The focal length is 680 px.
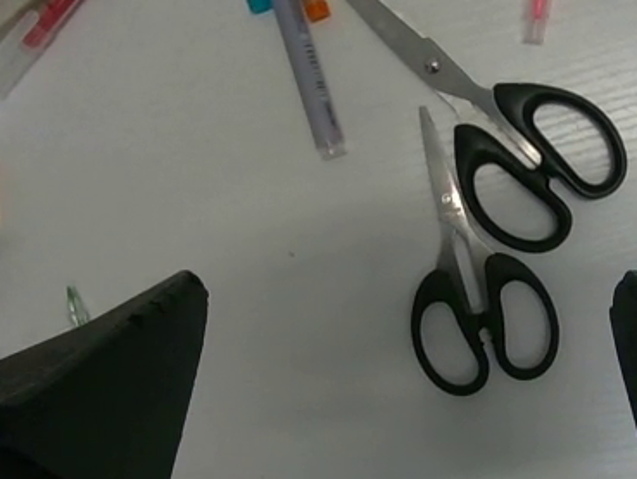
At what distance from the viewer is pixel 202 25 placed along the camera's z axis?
0.297 m

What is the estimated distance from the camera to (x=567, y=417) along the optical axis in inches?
10.42

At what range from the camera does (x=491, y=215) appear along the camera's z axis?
26.6 cm

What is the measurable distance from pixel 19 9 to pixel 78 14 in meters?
0.024

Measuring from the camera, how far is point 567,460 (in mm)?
266

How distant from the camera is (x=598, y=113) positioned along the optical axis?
0.807 ft

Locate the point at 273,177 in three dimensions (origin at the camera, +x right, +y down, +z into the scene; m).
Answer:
(-0.018, -0.027, 0.293)

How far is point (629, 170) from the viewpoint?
0.249m

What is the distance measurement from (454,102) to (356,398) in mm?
129

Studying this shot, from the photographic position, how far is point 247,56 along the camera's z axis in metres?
0.292

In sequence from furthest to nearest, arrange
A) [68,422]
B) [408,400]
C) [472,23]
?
1. [408,400]
2. [472,23]
3. [68,422]

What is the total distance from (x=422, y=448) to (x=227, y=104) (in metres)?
0.166

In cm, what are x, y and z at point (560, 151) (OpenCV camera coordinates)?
(9.5, -3.4, 25.5)

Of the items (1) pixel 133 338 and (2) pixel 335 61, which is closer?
(1) pixel 133 338

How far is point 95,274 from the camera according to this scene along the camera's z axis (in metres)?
0.321

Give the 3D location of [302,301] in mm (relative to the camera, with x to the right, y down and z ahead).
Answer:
(-6, 26, 294)

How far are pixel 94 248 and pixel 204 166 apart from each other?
2.52 inches

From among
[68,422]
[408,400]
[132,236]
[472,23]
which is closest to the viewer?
[68,422]

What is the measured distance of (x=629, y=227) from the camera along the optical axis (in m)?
0.251

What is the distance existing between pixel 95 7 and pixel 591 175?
0.227m

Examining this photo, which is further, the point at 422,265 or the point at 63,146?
the point at 63,146

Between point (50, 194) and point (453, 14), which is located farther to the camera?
point (50, 194)

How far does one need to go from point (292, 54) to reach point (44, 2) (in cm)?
12.1
